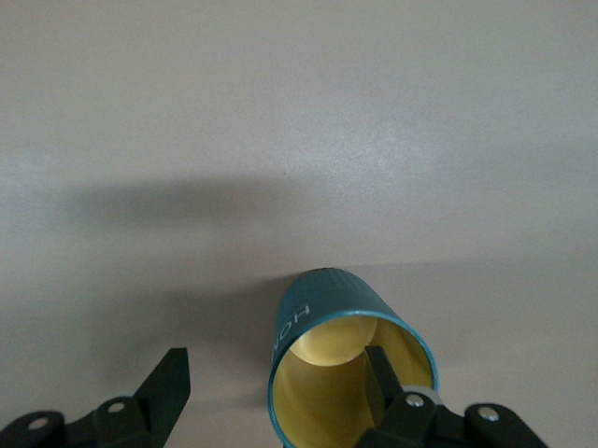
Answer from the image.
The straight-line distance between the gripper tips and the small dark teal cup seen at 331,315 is 3.2 centimeters.
